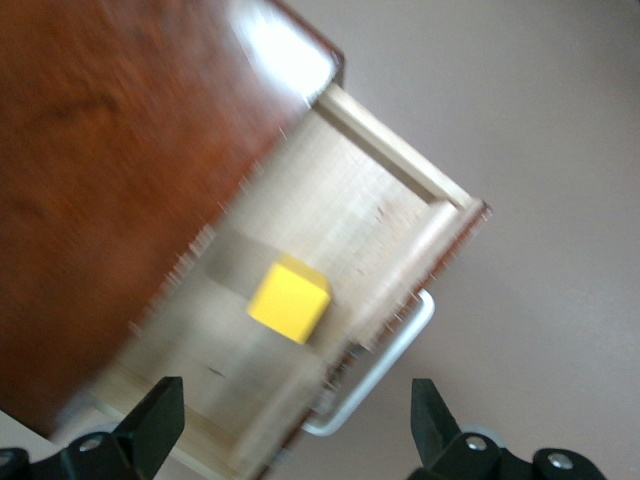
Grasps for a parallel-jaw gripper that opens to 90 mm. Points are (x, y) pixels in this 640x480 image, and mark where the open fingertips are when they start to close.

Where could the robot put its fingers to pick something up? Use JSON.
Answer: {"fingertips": [[255, 272], [327, 312]]}

